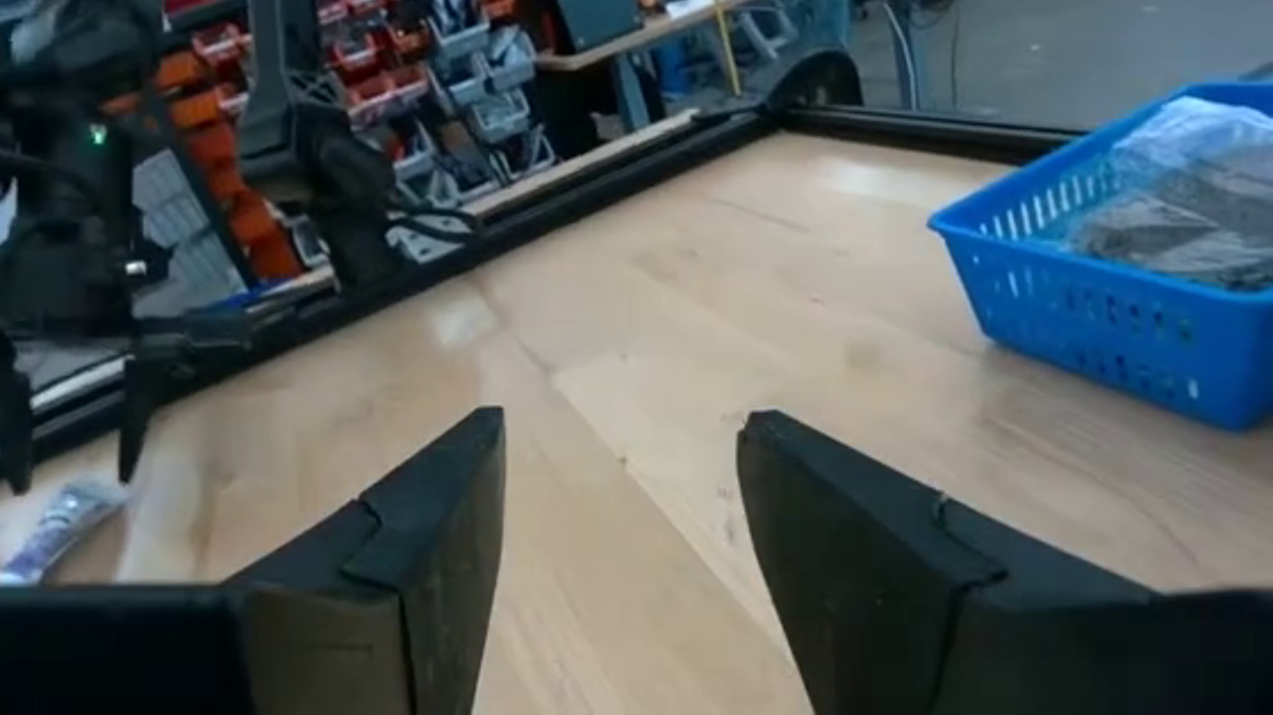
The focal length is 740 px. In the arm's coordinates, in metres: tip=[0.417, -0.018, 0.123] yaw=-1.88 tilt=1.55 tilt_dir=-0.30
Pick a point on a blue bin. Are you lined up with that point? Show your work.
Blue bin: pixel (1160, 335)
Where the gripper would land, going straight down: below the picture
Error right in the picture ≈ 0.155 m
Error up in the picture ≈ 0.113 m
Picture right, in the arm's axes = (cos(yaw), sin(yaw)) = (cos(-1.88), sin(-1.88)) = (-0.304, -0.953)
Picture up, in the arm's axes = (-sin(yaw), cos(yaw)) = (0.953, -0.304)
Move = error right × picture right + error up × picture up = 0.155 × (-0.304, -0.953) + 0.113 × (0.953, -0.304) = (0.061, -0.182) m
Goal = tip + move = (0.417, -0.018) + (0.061, -0.182) = (0.478, -0.200) m
Length of the move = √(0.061² + (-0.182)²) = 0.192 m
Lined up (within 0.02 m)? 0.192 ≥ 0.02, so no
